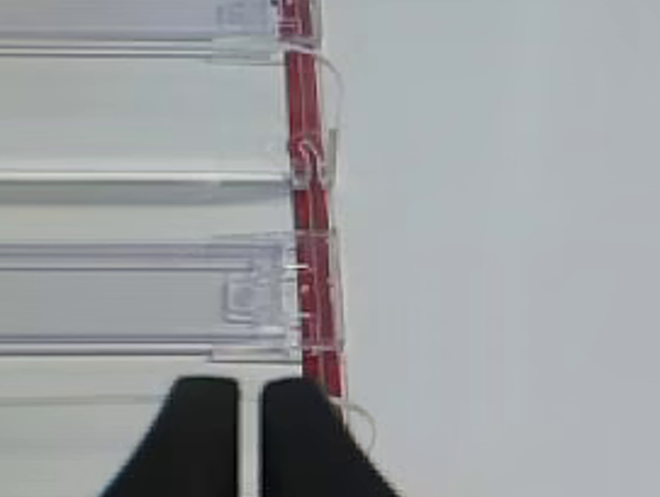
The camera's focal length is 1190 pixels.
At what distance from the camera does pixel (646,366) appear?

Depth: 34.2cm.

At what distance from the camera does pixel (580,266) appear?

Depth: 36.0cm.

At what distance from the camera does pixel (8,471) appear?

Depth: 30.4cm.

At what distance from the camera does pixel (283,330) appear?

Depth: 33.6cm.

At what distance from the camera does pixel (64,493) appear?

Depth: 30.2cm.

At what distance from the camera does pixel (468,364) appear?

Depth: 33.6cm.

